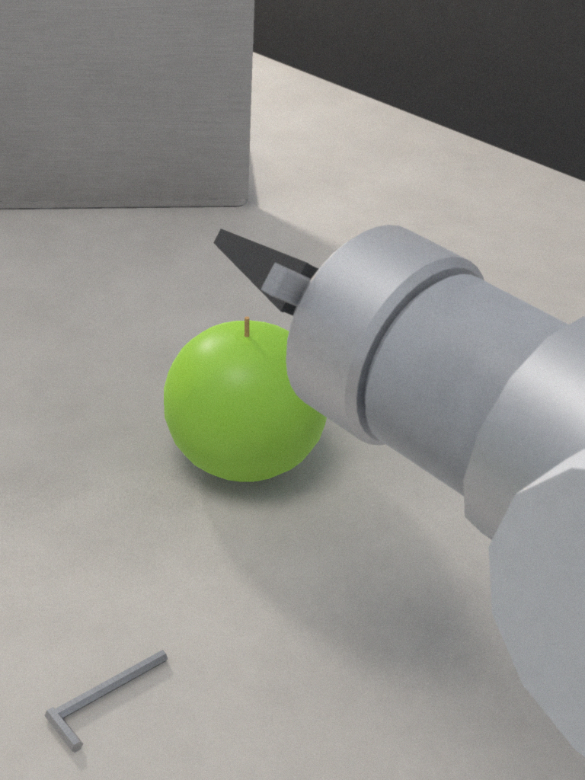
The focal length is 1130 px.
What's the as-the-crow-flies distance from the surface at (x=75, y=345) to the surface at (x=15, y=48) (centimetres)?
about 20.2 centimetres
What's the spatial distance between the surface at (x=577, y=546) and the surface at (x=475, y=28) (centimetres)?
about 84.8 centimetres
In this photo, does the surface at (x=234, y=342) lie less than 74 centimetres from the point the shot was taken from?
yes
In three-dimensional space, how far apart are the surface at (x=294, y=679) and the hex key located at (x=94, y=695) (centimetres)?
about 8.2 centimetres
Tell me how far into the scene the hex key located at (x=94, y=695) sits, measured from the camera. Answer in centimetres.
about 45.6 centimetres
